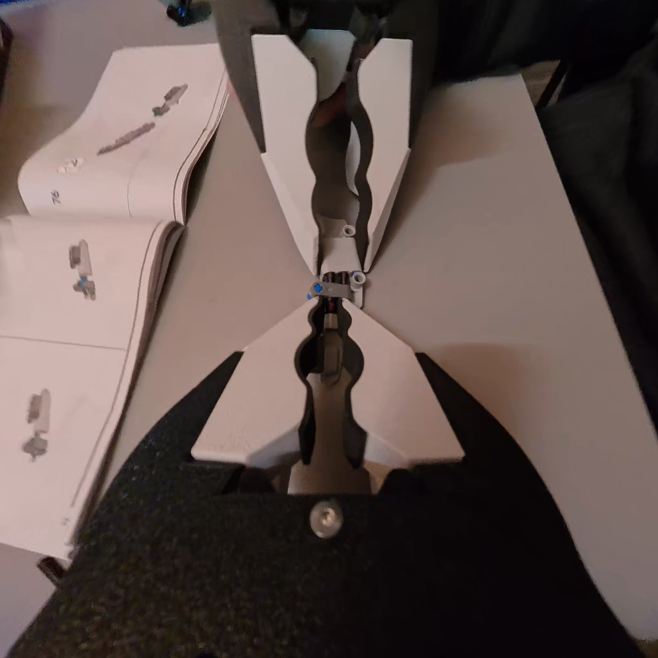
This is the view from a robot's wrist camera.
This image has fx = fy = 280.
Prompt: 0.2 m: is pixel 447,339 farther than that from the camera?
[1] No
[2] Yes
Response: [1]

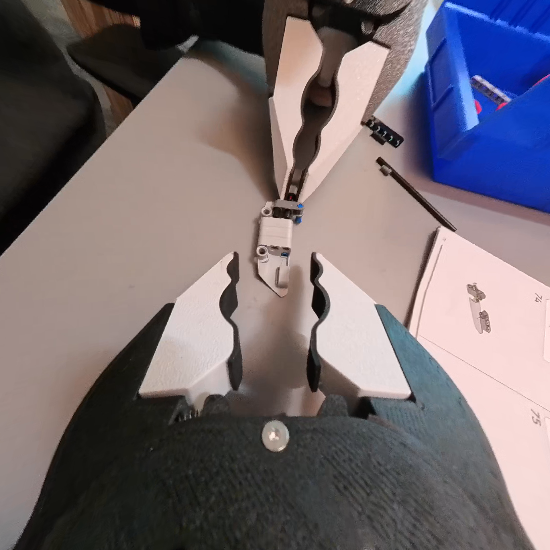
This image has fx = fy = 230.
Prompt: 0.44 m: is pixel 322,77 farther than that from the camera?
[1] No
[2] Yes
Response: [1]

